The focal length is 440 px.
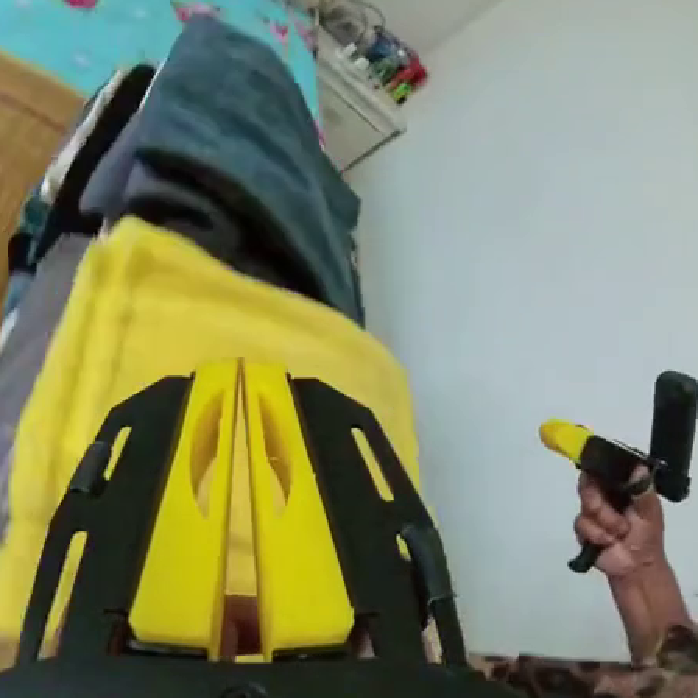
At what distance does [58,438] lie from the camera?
8.35 inches

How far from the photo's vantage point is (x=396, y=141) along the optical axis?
195.7 centimetres

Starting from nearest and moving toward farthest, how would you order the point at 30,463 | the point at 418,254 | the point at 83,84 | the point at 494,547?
the point at 30,463 < the point at 83,84 < the point at 494,547 < the point at 418,254

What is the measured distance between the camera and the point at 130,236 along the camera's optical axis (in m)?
0.274

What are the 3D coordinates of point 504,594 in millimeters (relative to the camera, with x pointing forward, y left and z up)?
(1112, -475, -667)

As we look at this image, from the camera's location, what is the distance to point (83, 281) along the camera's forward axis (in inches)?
9.71

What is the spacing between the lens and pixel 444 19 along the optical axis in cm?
181.8

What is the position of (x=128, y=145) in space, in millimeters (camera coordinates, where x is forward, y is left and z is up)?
(295, 165, 166)

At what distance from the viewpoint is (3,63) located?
0.446 metres

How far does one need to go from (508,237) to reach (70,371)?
57.75 inches

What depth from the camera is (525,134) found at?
1491mm

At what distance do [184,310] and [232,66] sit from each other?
236 millimetres

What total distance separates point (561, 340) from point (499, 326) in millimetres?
213

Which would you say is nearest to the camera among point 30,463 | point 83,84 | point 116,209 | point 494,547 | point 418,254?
point 30,463

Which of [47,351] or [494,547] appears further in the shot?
[494,547]

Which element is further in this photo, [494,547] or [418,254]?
[418,254]

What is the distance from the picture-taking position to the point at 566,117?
54.75 inches

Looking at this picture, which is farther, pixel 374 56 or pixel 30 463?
pixel 374 56

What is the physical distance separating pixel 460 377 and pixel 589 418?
0.437 m

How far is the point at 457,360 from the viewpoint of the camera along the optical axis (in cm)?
145.7

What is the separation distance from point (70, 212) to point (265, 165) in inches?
7.72

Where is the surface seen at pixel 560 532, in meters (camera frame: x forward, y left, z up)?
(1.085, -0.597, -0.471)

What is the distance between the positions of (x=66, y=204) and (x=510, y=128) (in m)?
1.652
